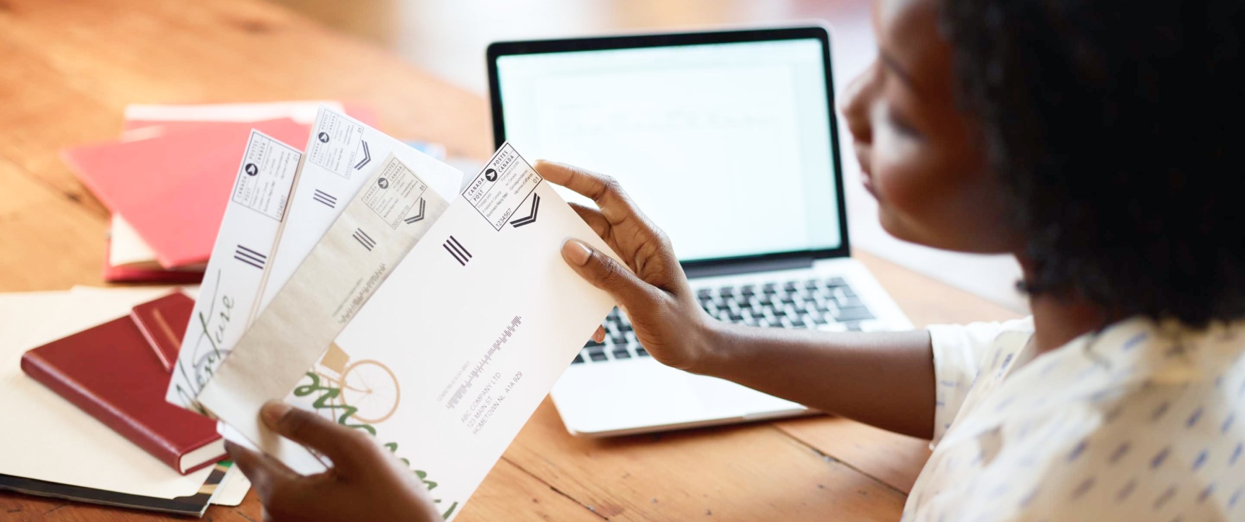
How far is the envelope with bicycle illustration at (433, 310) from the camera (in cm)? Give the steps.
Edges: (524, 159), (288, 466)
True size: about 25.0 cm
Size in pixels = sqrt((524 - 288)^2 + (466 - 159)^2) = 387 px
Focal length: about 990 px
Depth = focal length * true size / size in pixels = 990 * 25.0 / 387 = 64.0 cm
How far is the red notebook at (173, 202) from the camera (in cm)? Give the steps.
Edges: (81, 179), (309, 127)
True size: about 26.4 cm
Size in pixels = sqrt((309 - 81)^2 + (179 - 127)^2) = 234 px
Depth = focal length * true size / size in pixels = 990 * 26.4 / 234 = 111.7 cm
